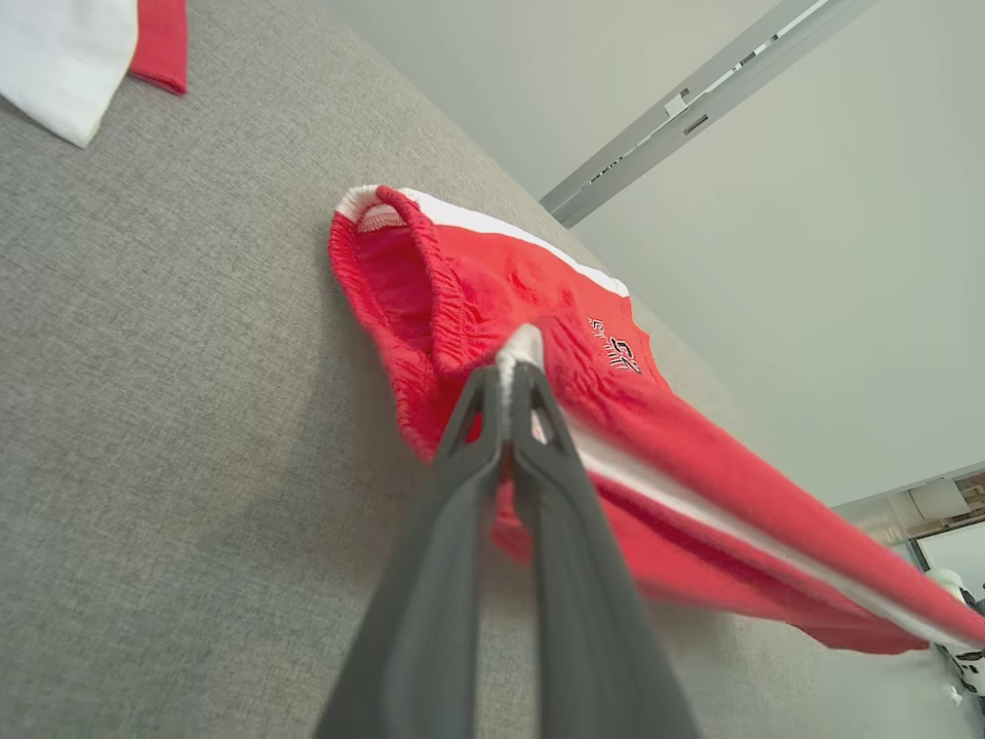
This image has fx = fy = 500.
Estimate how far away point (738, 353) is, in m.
1.003
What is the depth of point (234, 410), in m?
0.169
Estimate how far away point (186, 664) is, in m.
0.135
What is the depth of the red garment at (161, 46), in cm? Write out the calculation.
Actual size: about 2.0 cm
Edges: (136, 46), (186, 47)
Size in the image = sqrt((186 - 136)^2 + (47 - 46)^2) = 50 px
Depth = focal length * actual size / size in the image = 500 * 2.0 / 50 = 20.0 cm
